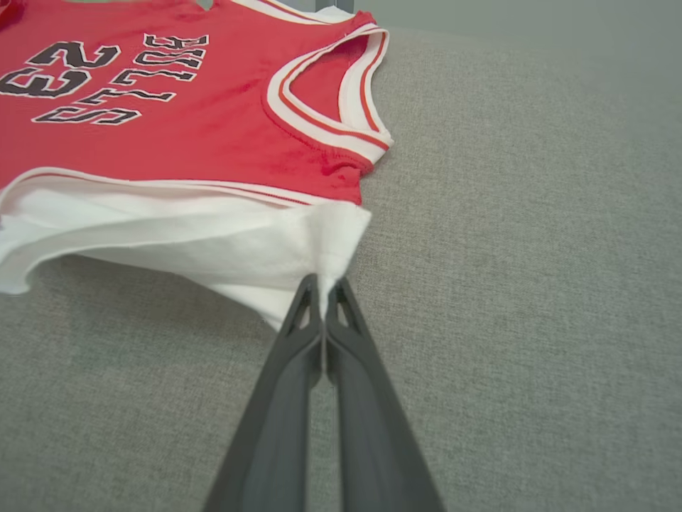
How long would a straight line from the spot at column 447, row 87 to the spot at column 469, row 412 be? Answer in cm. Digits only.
23.6

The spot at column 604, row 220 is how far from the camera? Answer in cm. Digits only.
20.9

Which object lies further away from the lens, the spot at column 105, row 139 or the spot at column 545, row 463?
spot at column 105, row 139

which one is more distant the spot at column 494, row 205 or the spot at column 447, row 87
spot at column 447, row 87

